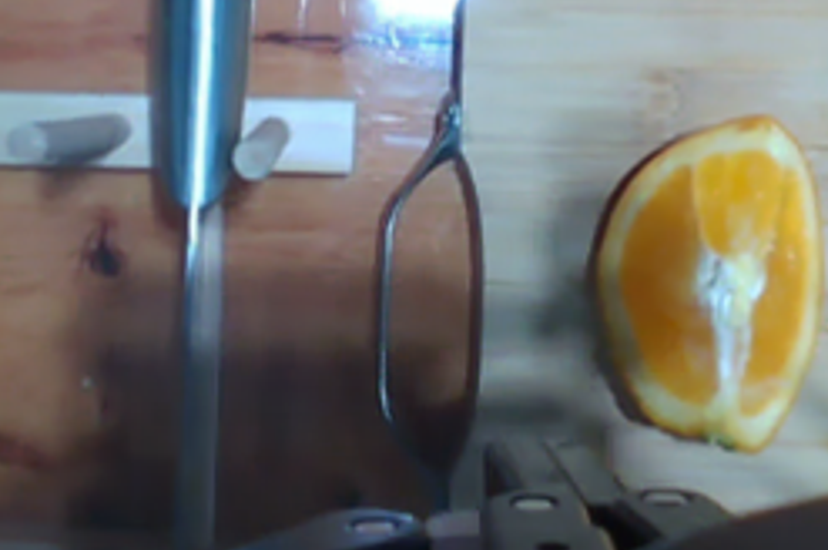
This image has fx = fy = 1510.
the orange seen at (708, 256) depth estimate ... 36.1 cm.
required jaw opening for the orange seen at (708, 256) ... 5.2 cm.
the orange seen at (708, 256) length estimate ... 7.3 cm.
